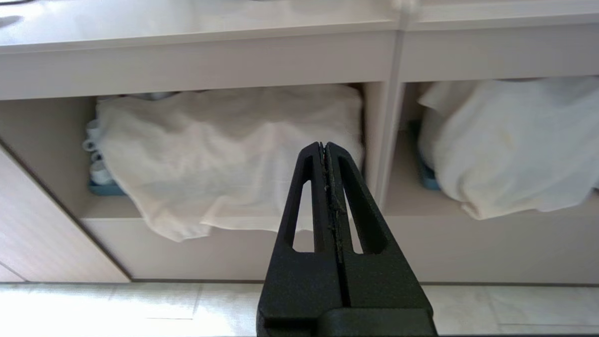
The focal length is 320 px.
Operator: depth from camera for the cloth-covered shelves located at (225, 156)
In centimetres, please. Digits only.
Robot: 82.7
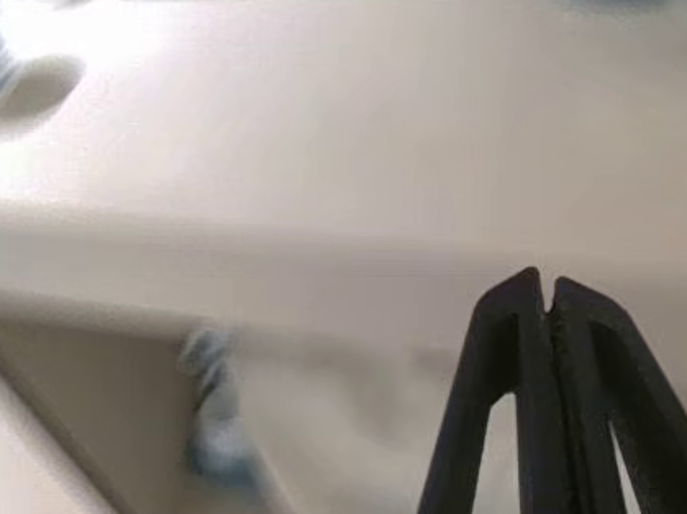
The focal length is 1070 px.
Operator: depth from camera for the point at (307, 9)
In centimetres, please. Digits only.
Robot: 75.6
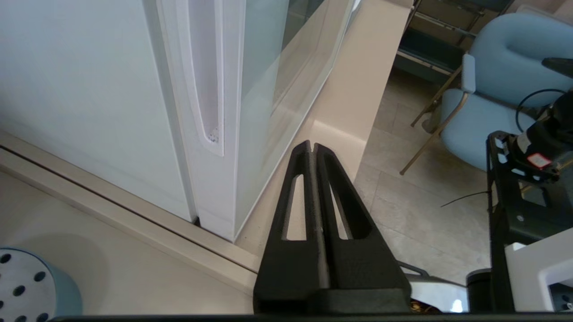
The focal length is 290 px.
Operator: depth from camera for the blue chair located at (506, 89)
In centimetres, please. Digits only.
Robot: 152.2
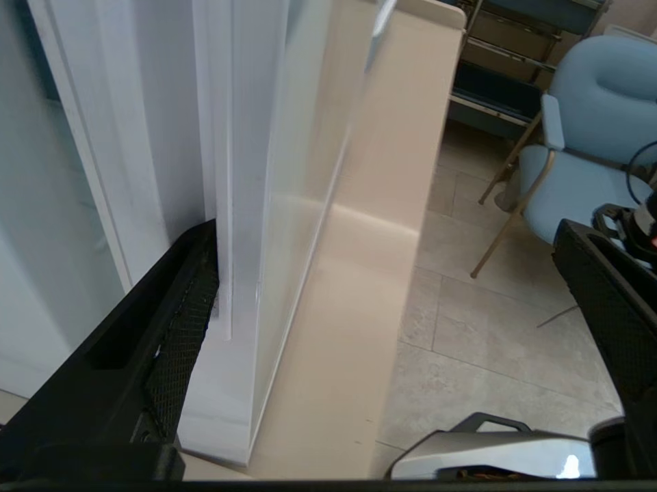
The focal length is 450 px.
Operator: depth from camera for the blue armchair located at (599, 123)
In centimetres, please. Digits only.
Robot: 152.2
